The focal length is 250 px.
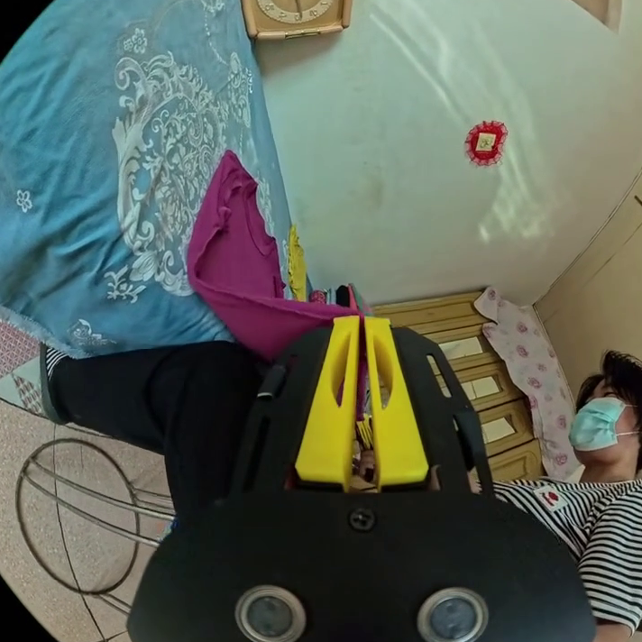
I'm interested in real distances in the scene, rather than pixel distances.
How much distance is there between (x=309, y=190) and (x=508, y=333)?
2379 millimetres

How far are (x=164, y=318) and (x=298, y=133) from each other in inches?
49.39

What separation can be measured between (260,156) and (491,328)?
8.474 feet

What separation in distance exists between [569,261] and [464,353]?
204.1 centimetres

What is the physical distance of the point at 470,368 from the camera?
221.0 centimetres

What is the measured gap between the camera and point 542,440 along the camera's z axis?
5.515 ft

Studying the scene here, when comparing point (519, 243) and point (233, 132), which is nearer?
point (233, 132)

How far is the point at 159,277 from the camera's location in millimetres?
316

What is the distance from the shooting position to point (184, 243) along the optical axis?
0.383m

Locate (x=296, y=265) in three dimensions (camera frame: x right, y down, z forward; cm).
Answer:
(-15.3, -33.2, 150.9)

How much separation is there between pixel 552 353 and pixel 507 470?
58.69 inches

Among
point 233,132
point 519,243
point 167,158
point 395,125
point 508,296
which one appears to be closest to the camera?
point 167,158

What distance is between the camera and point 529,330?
2223 mm

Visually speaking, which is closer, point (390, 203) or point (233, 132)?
point (233, 132)

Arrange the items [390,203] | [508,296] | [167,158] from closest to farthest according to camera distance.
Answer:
[167,158], [390,203], [508,296]

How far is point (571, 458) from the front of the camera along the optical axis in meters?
1.454

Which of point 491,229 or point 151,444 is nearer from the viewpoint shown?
point 151,444

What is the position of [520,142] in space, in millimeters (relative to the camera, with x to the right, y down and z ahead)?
(1260, -1218, 1073)

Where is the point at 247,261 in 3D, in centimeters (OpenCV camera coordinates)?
(-20.9, -16.5, 69.5)

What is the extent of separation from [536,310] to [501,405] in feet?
7.092

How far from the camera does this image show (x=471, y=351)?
2.281m

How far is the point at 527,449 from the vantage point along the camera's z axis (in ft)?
5.586

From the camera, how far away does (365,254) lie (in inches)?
79.23
